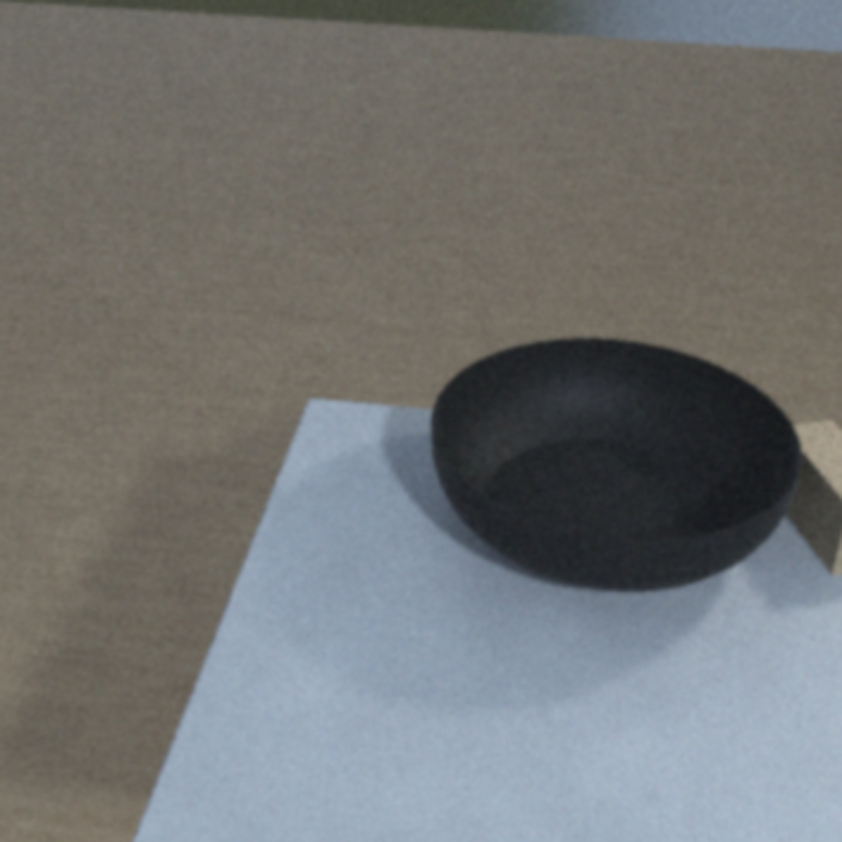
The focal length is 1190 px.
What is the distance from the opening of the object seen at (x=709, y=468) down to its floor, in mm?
about 70 mm
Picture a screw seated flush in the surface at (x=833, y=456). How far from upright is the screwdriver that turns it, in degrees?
about 0 deg
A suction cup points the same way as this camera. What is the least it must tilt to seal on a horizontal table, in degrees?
about 57 deg
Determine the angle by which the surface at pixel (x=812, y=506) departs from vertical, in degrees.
about 0 deg
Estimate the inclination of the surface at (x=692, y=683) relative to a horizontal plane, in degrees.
about 0 deg
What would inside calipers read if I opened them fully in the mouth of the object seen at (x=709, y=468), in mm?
about 248 mm
